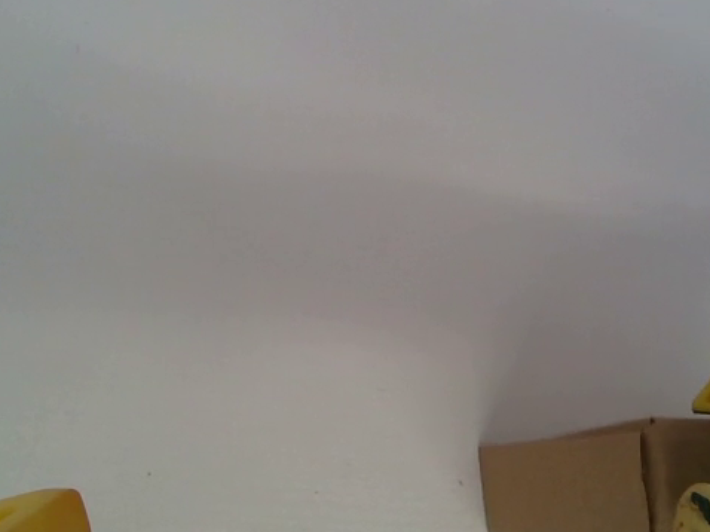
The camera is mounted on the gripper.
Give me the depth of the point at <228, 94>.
about 0.281 m
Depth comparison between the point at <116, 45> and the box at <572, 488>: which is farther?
the point at <116, 45>
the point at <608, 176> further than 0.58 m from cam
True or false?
false
